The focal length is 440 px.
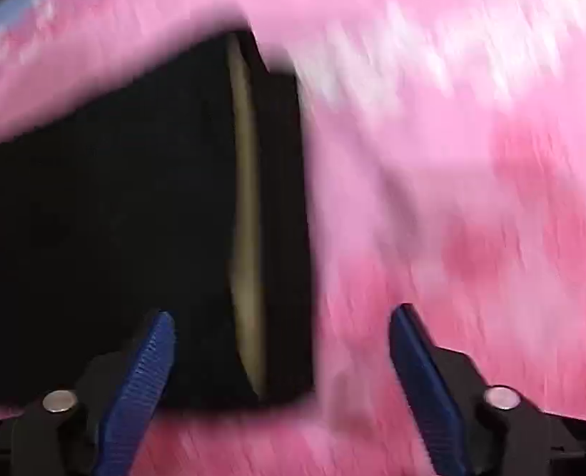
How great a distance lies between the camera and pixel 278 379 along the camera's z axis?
17.5 centimetres

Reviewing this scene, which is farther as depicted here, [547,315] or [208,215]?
[208,215]

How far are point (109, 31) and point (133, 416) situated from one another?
0.33 meters

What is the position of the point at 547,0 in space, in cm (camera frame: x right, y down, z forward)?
(13.0, -11.5, 17.0)

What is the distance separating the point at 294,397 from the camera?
172mm

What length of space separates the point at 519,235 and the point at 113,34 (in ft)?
1.06

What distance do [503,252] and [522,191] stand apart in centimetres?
2.7

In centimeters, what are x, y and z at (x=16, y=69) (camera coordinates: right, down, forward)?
(-29.6, -17.4, 37.6)

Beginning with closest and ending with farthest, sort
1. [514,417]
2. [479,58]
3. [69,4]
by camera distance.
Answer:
1. [514,417]
2. [479,58]
3. [69,4]

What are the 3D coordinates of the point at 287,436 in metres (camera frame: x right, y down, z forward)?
(-0.002, 0.083, 0.170)

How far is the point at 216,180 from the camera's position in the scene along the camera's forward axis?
7.91 inches

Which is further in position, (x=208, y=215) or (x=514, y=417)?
(x=208, y=215)

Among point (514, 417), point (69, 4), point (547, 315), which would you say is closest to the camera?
point (514, 417)

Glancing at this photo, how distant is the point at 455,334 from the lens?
0.511ft

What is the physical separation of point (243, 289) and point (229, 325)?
1.7 cm

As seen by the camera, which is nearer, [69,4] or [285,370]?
[285,370]

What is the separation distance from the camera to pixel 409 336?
0.336 ft

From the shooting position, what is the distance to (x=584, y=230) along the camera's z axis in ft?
0.48

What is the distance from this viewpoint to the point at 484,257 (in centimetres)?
15.8

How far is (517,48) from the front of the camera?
0.17 m

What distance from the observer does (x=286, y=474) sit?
165 millimetres

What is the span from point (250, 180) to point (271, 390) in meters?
0.09

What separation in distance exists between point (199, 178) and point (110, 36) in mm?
197
